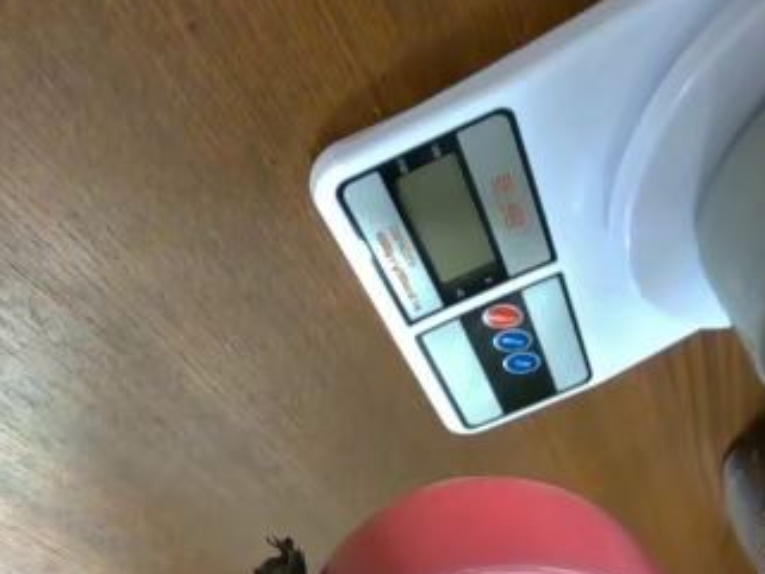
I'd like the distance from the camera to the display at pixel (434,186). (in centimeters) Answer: 23.5cm
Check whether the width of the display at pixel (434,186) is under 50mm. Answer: yes
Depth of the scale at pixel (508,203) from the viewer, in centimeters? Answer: 24.5cm
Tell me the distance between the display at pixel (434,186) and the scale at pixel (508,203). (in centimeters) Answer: 2.7cm
